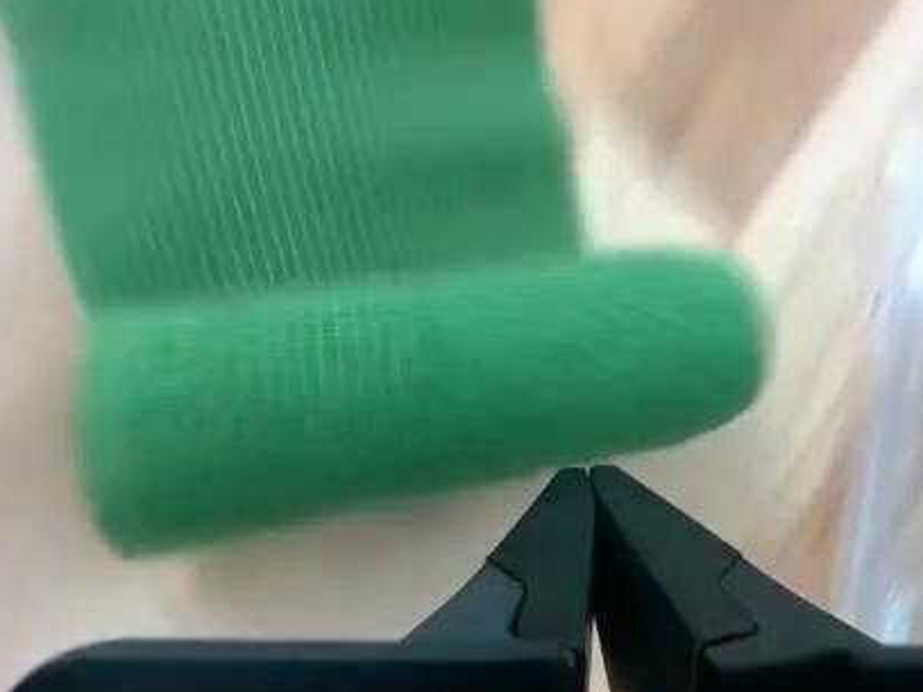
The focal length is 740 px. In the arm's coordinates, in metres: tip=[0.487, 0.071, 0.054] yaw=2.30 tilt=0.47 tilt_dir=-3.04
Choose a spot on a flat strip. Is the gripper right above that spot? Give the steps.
Flat strip: pixel (271, 116)
Where the gripper would land: (503, 469)
Gap right in the picture ≈ -0.048 m
Gap up in the picture ≈ 0.068 m
Picture right, in the arm's axes = (cos(yaw), sin(yaw)) = (cos(2.30), sin(2.30)) = (-0.666, 0.746)
Picture up, in the arm's axes = (-sin(yaw), cos(yaw)) = (-0.746, -0.666)
Move = gap right × picture right + gap up × picture up = -0.048 × (-0.666, 0.746) + 0.068 × (-0.746, -0.666) = (-0.019, -0.081) m
New position = tip + move = (0.487, 0.071) + (-0.019, -0.081) = (0.468, -0.010) m
Distance to move = √((-0.019)² + (-0.081)²) = 0.083 m
Lined up (within 0.02 m)? 0.083 ≥ 0.02, so no
